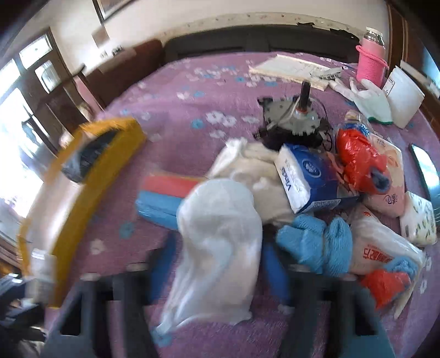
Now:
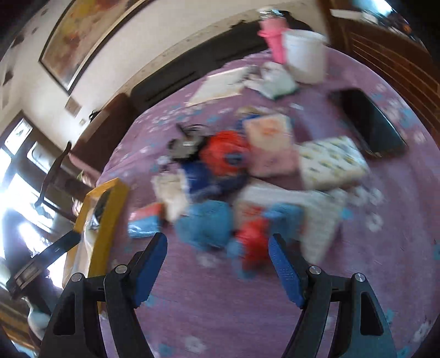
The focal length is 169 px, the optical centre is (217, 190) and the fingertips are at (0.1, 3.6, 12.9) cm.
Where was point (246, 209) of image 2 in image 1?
[365, 248]
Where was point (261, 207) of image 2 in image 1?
[384, 252]
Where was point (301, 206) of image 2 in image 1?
[419, 266]
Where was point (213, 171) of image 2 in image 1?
[341, 178]
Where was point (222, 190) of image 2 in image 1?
[335, 208]
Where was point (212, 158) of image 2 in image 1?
[352, 162]
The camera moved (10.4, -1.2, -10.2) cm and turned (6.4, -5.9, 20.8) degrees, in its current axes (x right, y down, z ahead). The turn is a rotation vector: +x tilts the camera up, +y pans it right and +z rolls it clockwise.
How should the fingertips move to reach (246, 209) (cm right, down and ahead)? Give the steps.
Same point in image 1: (365, 248)
Lens distortion: too large to triangulate
Estimated depth ≈ 17.2 cm
Right of the camera = (x - centre x) * depth / focal length = (246 - 217) * 17.2 / 169 = 3.0 cm
Down from the camera = (y - centre y) * depth / focal length = (209 - 190) * 17.2 / 169 = 1.9 cm
Offset = (right, down, depth) - fingertips = (3.0, 1.9, 17.2) - (0.1, 3.6, 12.9) = (2.9, -1.7, 4.3) cm
Is that point where the fingertips would close? no
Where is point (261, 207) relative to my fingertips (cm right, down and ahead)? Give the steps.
Same point in image 1: (384, 252)
Lens distortion: too large to triangulate
Estimated depth ≈ 16.2 cm
Right of the camera = (x - centre x) * depth / focal length = (261 - 217) * 16.2 / 169 = 4.2 cm
Down from the camera = (y - centre y) * depth / focal length = (207 - 190) * 16.2 / 169 = 1.6 cm
Offset = (right, down, depth) - fingertips = (4.2, 1.6, 16.2) - (0.1, 3.6, 12.9) = (4.1, -2.0, 3.3) cm
Is that point where the fingertips would close? no
